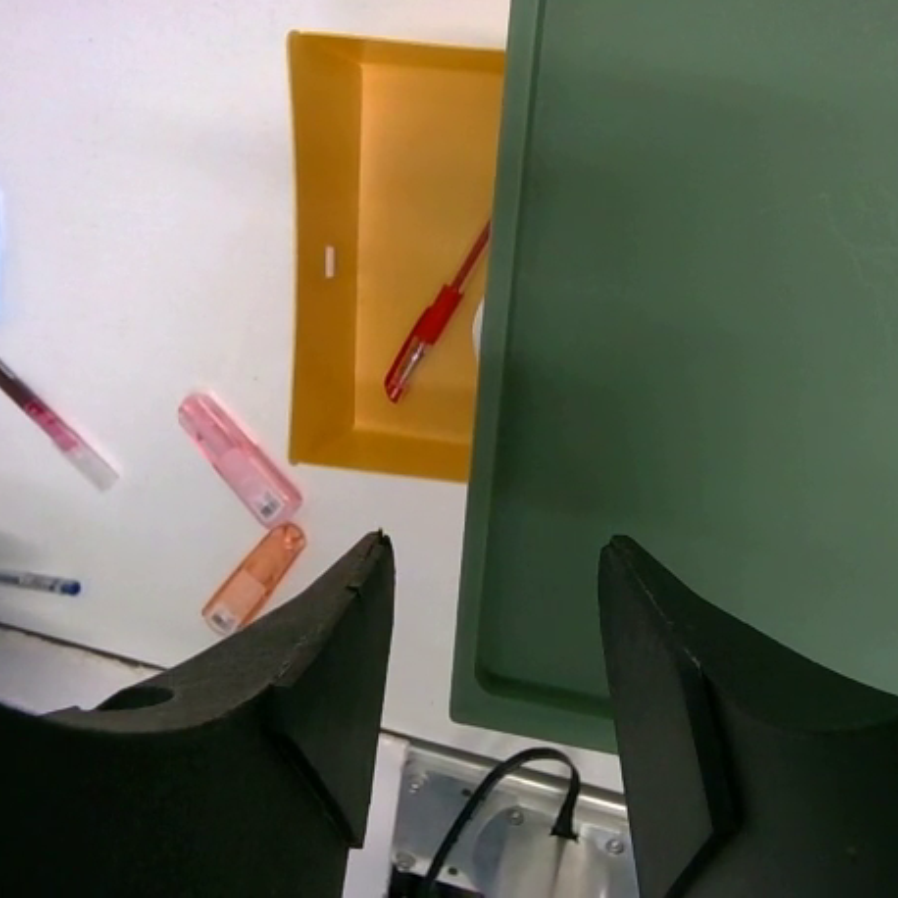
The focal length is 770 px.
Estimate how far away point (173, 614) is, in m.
0.469
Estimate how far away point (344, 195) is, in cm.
36.2
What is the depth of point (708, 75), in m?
0.142
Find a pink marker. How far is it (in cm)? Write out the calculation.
Pixel: (271, 497)
Endpoints: (185, 398), (289, 518)
Apparent size = sqrt((289 - 185)**2 + (518 - 398)**2) = 159 px
True size ~ 8.7 cm
Distance = focal length * true size / apparent size = 770 * 8.7 / 159 = 42.1 cm
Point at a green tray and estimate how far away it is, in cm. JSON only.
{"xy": [802, 334], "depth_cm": 15.2}
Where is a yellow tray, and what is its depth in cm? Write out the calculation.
Pixel: (399, 118)
Endpoints: (360, 468), (397, 44)
Apparent size = sqrt((397 - 360)**2 + (468 - 44)**2) = 426 px
True size ~ 19.3 cm
Distance = focal length * true size / apparent size = 770 * 19.3 / 426 = 34.9 cm
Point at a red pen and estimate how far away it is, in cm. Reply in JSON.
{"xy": [432, 320], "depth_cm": 38.1}
